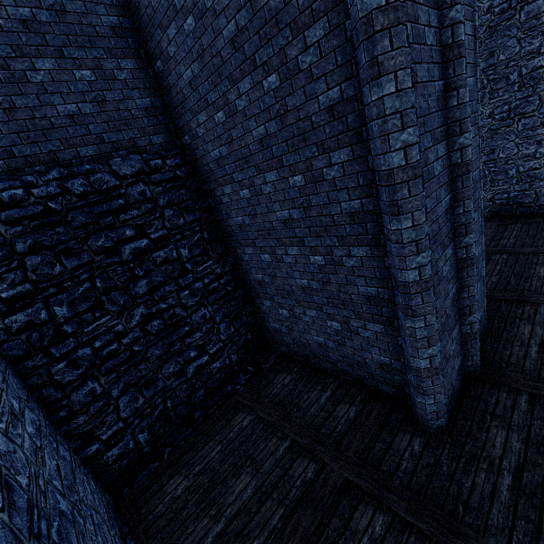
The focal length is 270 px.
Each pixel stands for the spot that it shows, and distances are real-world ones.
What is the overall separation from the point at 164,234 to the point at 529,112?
44.6ft

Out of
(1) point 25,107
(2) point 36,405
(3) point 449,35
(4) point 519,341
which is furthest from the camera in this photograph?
(4) point 519,341

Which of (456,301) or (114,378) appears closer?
(456,301)

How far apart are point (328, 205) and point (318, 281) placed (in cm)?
162

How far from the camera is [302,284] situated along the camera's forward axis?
5828 millimetres

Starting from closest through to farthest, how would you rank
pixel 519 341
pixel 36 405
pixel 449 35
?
pixel 449 35, pixel 36 405, pixel 519 341

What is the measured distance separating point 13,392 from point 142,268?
2.79 metres

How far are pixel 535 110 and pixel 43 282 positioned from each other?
1581 centimetres

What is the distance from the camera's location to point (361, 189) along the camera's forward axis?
12.9 feet

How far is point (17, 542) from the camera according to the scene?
2014 millimetres

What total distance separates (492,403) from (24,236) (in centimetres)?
848

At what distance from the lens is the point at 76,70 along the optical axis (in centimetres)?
521

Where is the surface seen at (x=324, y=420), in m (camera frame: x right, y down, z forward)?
(1.05, 2.97, 5.44)

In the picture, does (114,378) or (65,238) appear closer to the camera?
(65,238)

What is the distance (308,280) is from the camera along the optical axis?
18.4 feet

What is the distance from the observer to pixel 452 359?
468cm

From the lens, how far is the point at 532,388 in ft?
15.6

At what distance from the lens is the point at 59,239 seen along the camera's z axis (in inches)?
191

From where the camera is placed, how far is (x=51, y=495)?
9.79ft

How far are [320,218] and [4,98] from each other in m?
5.72

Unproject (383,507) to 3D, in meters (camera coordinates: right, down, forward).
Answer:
(1.59, 3.36, 3.88)

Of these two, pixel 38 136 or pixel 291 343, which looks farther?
pixel 291 343

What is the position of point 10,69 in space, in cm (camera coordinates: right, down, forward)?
(-443, -344, 461)
